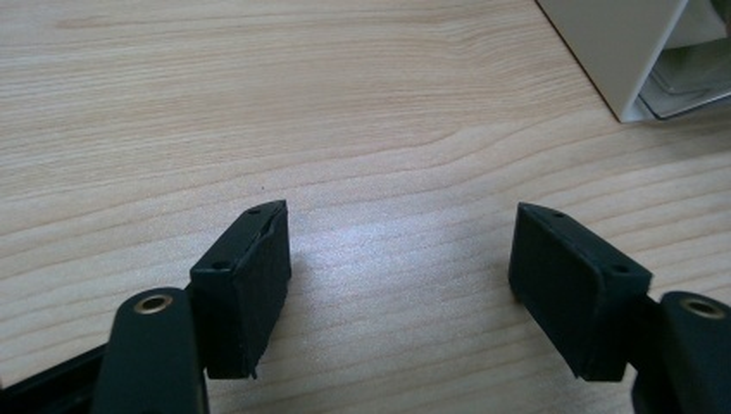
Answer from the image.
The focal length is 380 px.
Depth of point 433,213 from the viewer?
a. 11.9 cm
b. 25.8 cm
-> a
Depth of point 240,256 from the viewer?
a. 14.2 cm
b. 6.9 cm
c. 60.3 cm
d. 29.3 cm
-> b
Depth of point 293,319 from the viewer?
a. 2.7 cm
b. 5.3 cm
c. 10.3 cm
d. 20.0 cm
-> c
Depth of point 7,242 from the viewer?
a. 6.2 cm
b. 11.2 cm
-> b
